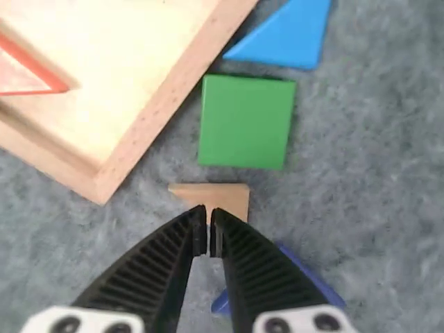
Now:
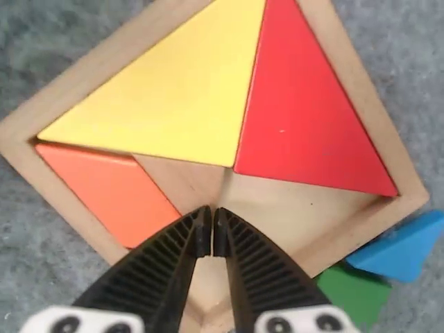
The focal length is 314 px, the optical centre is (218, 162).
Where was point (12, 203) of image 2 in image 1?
out of view
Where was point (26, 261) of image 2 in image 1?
out of view
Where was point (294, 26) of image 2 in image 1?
out of view
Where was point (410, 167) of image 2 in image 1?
out of view
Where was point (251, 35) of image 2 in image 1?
out of view
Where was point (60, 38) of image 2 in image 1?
out of view
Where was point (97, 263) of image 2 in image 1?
out of view
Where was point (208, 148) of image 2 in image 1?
out of view
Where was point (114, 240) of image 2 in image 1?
out of view
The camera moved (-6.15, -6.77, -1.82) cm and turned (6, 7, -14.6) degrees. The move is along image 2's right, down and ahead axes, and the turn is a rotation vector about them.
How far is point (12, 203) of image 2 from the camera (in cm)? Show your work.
Same point in image 1: out of view, so can't triangulate
Depth by eye: about 12.5 cm
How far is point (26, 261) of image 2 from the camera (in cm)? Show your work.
Same point in image 1: out of view, so can't triangulate
Depth by eye: about 13.2 cm
